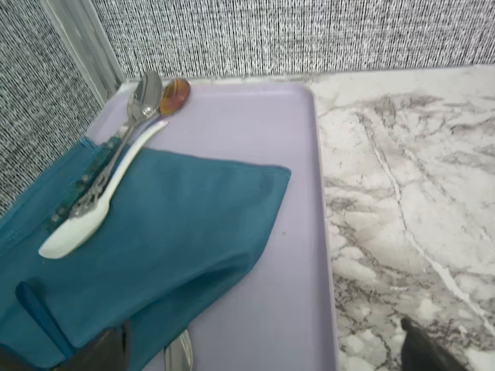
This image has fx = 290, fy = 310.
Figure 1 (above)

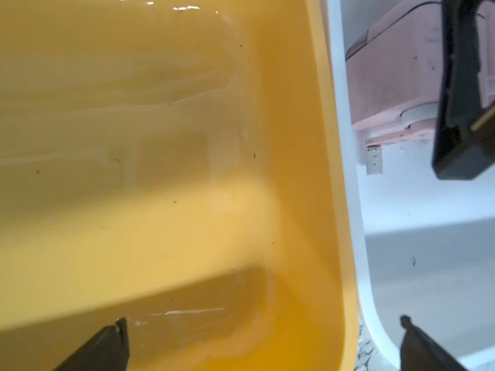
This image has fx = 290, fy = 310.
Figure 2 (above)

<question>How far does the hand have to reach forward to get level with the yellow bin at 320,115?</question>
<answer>Around 68 mm forward.</answer>
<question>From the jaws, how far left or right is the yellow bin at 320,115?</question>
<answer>30 mm right.</answer>
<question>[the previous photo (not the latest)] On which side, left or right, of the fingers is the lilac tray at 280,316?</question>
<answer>Looks like right.</answer>
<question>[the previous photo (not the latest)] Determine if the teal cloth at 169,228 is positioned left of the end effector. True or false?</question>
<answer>True</answer>
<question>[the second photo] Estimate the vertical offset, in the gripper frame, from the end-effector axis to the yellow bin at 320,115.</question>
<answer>Jog 52 mm up.</answer>
